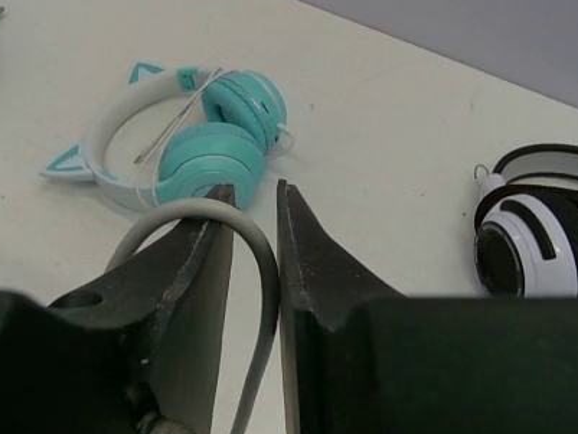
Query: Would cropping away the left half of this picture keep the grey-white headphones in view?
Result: Yes.
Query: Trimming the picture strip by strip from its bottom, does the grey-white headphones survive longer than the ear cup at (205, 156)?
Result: No.
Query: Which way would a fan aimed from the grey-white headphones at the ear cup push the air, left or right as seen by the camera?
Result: Left.
